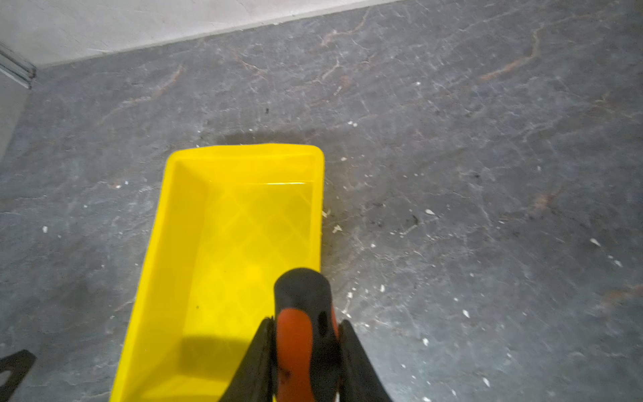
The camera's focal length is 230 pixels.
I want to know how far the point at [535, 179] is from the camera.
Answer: 26.5 centimetres
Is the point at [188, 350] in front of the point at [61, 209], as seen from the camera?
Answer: yes
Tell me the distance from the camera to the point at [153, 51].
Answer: 42.1 centimetres
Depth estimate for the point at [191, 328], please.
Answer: 26.8 centimetres
